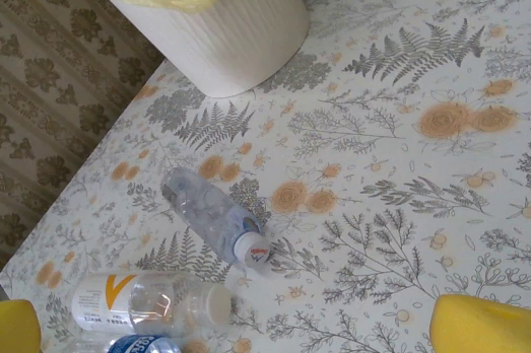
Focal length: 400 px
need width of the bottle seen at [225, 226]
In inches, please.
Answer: 2.2
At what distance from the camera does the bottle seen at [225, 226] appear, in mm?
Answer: 422
